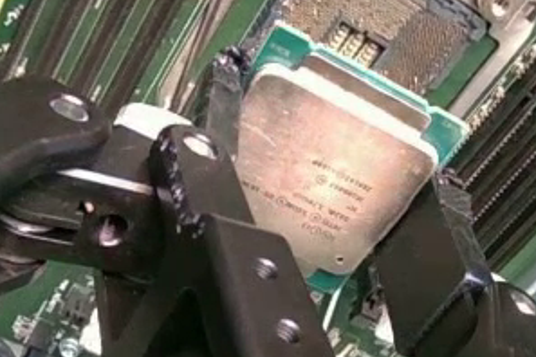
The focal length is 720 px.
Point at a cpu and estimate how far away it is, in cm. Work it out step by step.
Position in the image: (332, 173)
Opposite edges: (248, 88), (399, 214)
Size in the image = √((399 - 248)² + (214 - 88)²) = 197 px
Physical size ≈ 4.0 cm
Depth = focal length × physical size / size in the image = 720 × 4.0 / 197 = 14.6 cm
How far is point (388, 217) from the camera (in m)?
0.149
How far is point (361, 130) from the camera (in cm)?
13.9
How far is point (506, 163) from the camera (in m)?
0.205
